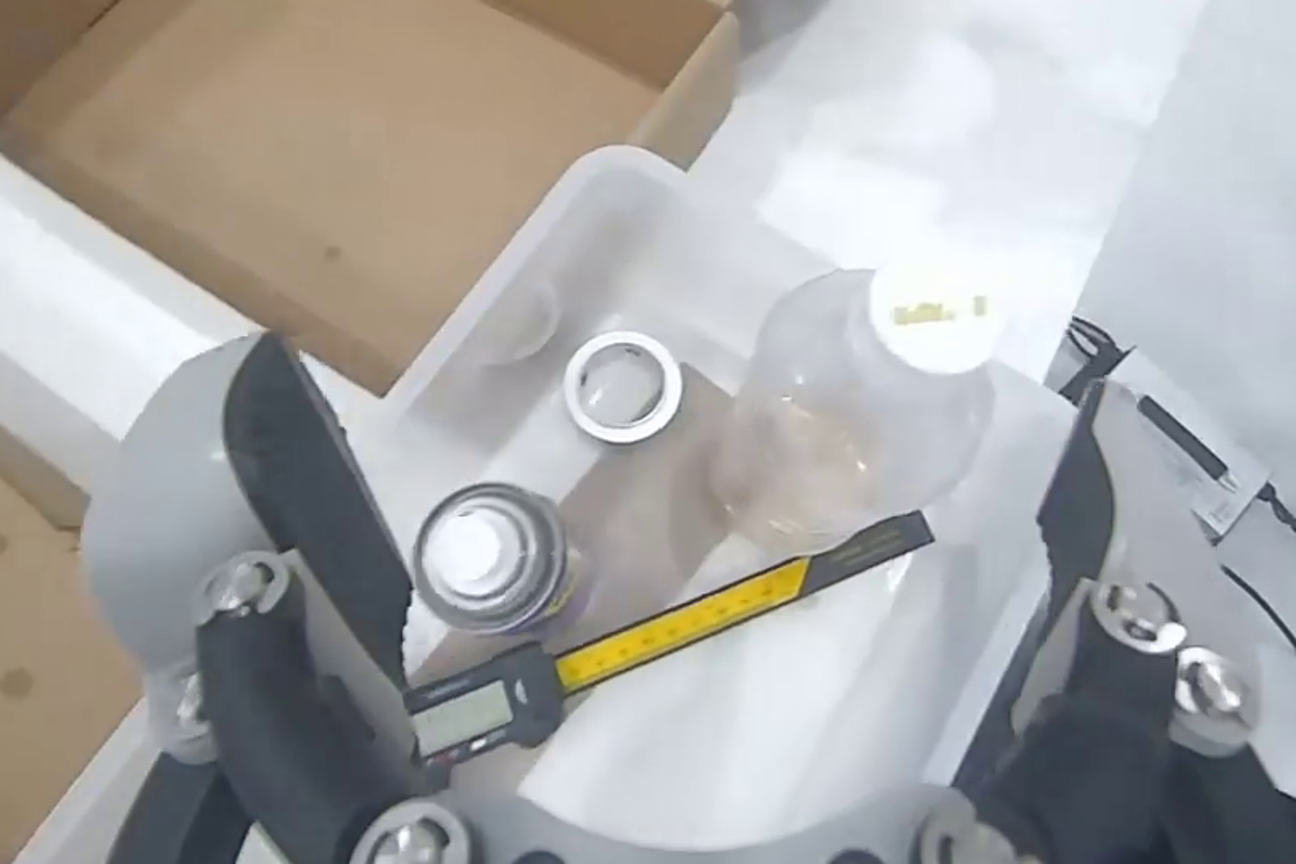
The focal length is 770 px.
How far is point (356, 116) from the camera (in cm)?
38.0
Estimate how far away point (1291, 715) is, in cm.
64.3
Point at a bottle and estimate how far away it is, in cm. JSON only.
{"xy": [865, 396], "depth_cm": 16.9}
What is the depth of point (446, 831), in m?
0.06
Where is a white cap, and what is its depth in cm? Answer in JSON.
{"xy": [937, 319], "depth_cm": 15.4}
